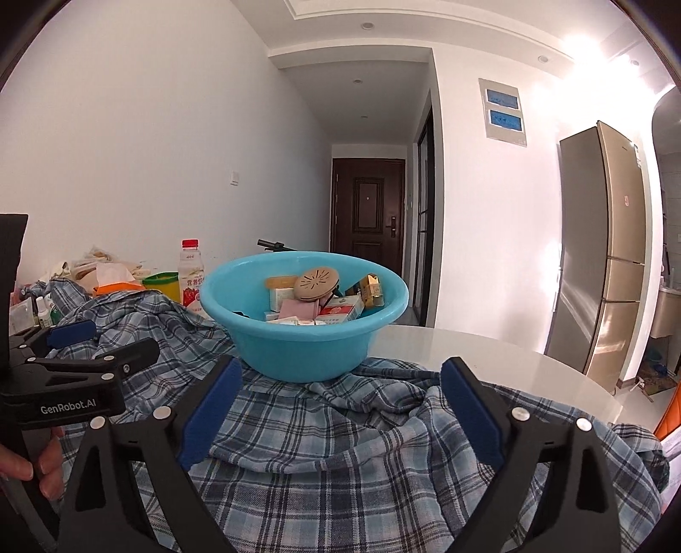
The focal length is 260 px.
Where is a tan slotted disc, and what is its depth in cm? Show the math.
Location: (313, 285)
Edges: (293, 292), (338, 275)
Size in the image = sqrt((338 - 293)^2 + (292 - 275)^2) = 48 px
Physical size ≈ 8.2 cm
Depth = focal length * physical size / size in the image = 260 * 8.2 / 48 = 44.4 cm
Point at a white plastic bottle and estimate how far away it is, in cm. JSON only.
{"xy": [190, 267], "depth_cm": 52.3}
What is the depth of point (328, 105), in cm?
253.2
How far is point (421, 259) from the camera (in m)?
2.971
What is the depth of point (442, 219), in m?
1.514
